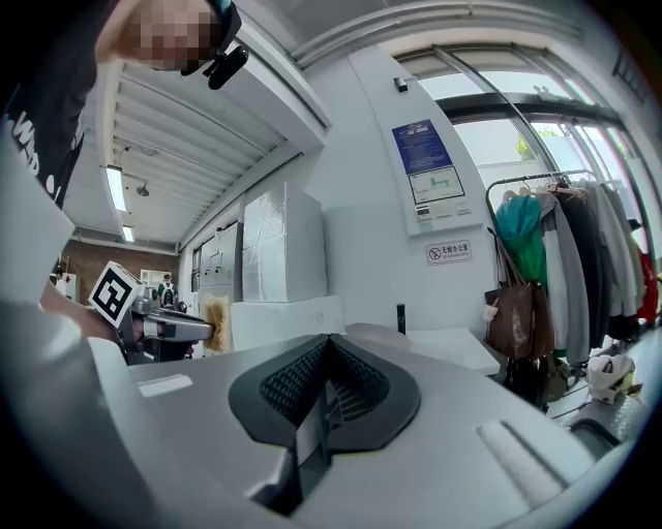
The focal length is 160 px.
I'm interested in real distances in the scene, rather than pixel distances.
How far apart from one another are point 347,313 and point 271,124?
1585mm

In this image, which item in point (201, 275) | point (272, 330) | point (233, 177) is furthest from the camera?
point (233, 177)

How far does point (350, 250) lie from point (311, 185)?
70.2 centimetres

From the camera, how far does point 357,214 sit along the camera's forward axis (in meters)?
1.040

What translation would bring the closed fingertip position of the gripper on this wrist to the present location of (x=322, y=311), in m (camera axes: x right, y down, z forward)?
(-0.042, 0.229, 0.720)

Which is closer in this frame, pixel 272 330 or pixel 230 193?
pixel 272 330

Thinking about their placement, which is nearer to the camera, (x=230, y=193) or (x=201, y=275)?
(x=201, y=275)

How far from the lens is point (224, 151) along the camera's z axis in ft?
4.598

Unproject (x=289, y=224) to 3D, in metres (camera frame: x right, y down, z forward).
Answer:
(-0.221, -0.186, 0.795)

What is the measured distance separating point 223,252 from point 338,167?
1131 mm

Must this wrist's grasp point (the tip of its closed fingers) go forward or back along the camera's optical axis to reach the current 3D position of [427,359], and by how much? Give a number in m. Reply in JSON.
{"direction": "back", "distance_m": 0.040}

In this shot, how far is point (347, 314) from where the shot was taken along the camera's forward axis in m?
0.991

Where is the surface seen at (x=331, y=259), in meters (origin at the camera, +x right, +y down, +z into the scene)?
(0.002, -0.001, 1.095)

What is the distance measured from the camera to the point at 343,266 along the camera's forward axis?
1.043 m

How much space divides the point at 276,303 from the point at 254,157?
6.053ft

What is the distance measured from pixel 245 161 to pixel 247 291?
171.3 cm

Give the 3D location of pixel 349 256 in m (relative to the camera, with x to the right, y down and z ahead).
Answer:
(0.119, -0.021, 1.033)

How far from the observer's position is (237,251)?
97.4 cm

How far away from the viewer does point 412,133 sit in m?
0.853

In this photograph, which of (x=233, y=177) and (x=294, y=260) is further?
(x=233, y=177)

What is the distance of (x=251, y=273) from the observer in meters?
0.874

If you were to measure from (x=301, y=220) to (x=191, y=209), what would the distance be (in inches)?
115.01

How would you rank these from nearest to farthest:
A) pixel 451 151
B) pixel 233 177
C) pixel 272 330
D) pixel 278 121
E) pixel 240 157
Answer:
1. pixel 272 330
2. pixel 451 151
3. pixel 278 121
4. pixel 240 157
5. pixel 233 177

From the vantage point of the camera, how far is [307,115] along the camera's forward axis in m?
1.079

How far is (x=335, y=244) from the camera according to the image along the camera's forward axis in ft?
3.591

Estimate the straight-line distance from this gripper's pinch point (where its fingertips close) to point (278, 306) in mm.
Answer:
586

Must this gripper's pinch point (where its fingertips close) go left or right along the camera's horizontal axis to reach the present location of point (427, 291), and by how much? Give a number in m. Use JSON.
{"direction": "right", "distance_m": 0.542}
